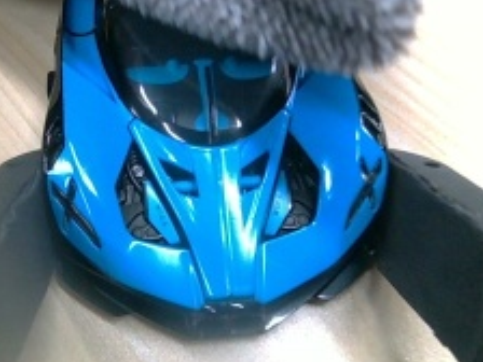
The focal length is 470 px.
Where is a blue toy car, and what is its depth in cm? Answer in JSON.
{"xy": [214, 147], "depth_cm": 7.8}
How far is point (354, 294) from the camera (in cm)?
9.9
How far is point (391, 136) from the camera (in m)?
0.118
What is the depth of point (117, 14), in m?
0.089
